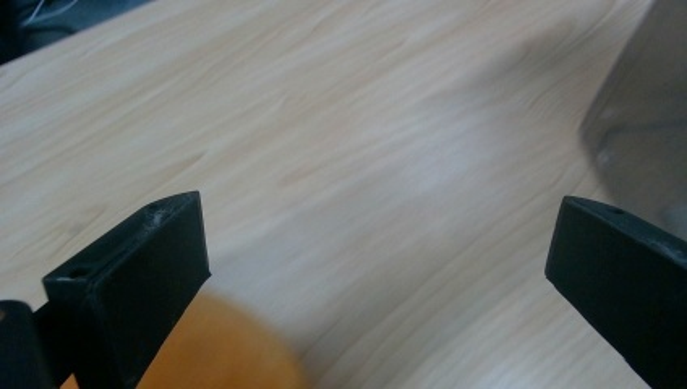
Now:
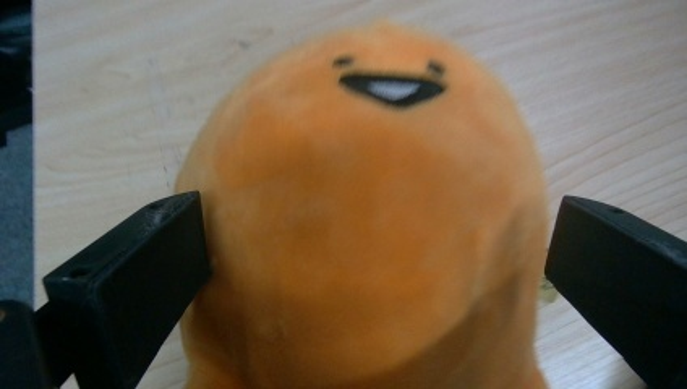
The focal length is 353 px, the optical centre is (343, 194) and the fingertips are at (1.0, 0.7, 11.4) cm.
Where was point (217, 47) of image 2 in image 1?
[48, 237]
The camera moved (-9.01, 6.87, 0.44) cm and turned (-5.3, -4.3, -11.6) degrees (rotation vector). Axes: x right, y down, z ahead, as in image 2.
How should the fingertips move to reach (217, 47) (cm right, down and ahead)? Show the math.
Match in image 1: (48, 237)
Lens distortion: small
With the camera's turn undone = (48, 237) rotated by (5.3, 4.3, 11.6) degrees = (91, 149)
Disparity in x = 91 - 217 = -126 px
Pixels from centre = 91 - 343 = -252 px
Depth = (focal length * move right - pixels from centre * move ahead) / disparity = (353 * (-9.01) - (-252) * 0.44) / (-126) = (-3180.53 - (-110.88)) / (-126) = -3069.65 / (-126) = 24.4 cm
Right of the camera = (x - centre x) * depth / focal length = (217 - 343) * 24.4 / 353 = -8.7 cm
Down from the camera = (y - centre y) * depth / focal length = (47 - 194) * 24.4 / 353 = -10.2 cm
From the fingertips = (right, down, depth) - fingertips = (-8.7, -10.2, 24.4) - (1.0, 0.7, 11.4) = (-9.7, -10.9, 13.0) cm
Is that point where the fingertips would close? no
